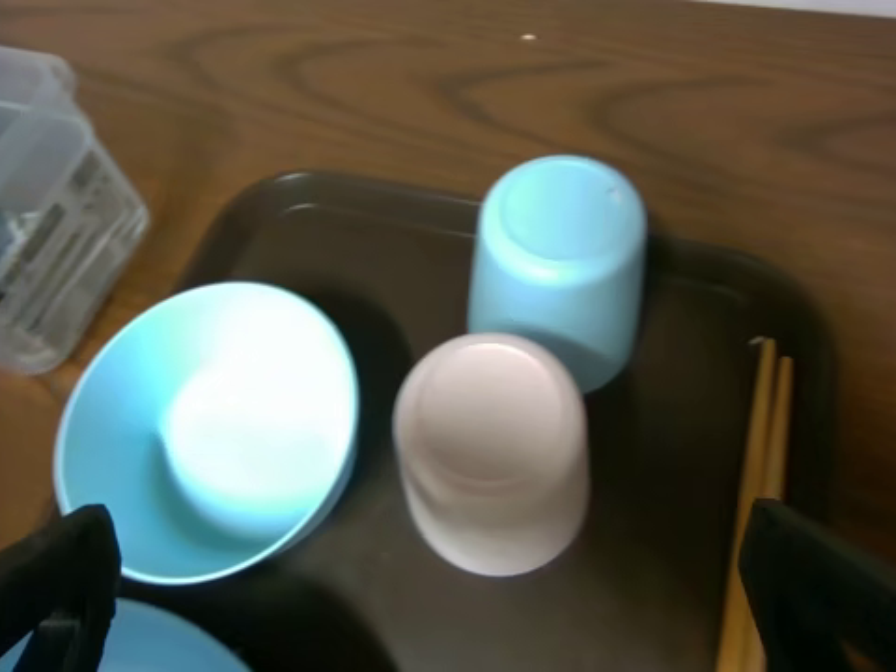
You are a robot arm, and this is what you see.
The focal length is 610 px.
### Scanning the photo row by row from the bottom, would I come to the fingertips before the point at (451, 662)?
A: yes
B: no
B

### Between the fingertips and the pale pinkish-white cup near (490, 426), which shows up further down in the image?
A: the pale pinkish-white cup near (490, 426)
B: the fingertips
B

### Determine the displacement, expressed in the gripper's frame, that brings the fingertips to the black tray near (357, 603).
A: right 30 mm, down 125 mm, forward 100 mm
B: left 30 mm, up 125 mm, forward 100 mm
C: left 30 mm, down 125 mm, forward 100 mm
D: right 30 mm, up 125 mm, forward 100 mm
C

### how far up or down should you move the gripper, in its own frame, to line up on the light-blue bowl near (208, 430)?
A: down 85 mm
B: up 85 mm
A

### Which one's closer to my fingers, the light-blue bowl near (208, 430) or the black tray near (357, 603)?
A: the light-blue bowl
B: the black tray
B

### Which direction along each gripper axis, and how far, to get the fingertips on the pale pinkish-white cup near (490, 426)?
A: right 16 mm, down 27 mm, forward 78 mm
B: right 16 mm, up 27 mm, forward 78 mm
A

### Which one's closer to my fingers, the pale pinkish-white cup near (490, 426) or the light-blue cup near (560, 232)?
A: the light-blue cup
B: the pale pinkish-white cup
B

